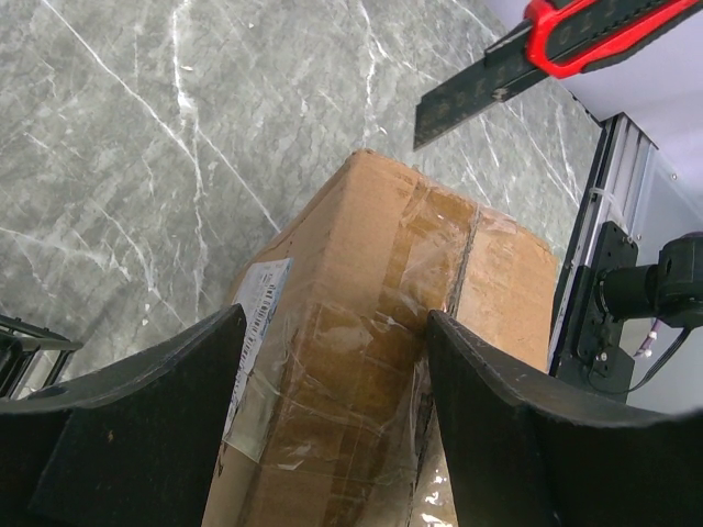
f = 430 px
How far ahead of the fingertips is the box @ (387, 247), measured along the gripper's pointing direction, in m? 0.016
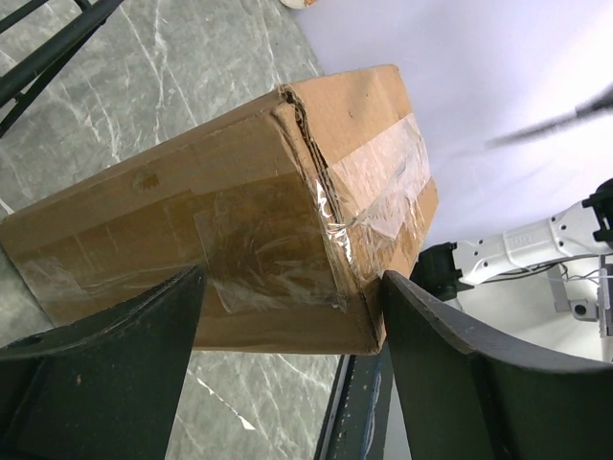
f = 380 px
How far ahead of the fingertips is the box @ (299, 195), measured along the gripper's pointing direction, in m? 0.005
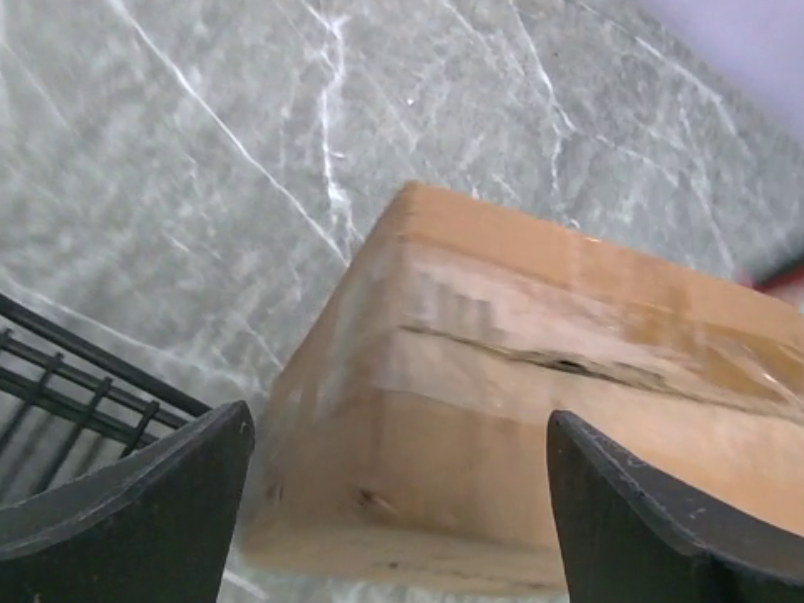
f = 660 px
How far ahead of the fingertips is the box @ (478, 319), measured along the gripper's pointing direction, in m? 0.044
